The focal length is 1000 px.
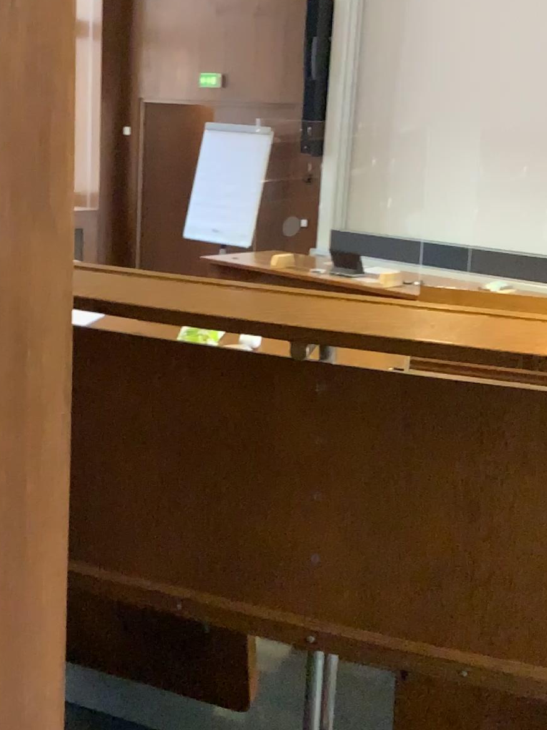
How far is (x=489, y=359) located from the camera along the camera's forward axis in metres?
1.19

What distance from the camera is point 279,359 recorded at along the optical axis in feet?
4.53

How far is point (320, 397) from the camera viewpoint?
1403 mm

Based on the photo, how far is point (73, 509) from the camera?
1631mm

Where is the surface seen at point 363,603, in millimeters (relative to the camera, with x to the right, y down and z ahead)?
(131, 346, 1480)

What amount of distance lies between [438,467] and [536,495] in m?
0.13

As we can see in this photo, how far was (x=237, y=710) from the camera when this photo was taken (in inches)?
75.8

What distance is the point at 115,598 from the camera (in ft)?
5.33

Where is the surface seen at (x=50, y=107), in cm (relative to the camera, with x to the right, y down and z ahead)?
(-12, -14, 54)

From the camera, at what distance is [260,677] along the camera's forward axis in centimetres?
232

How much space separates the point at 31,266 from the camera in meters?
0.56

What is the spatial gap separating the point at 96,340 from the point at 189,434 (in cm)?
20

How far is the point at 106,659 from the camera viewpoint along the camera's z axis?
1.79 meters

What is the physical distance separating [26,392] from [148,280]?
0.80 metres

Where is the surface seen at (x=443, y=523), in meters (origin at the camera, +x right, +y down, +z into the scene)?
(0.23, 0.22, 1.40)
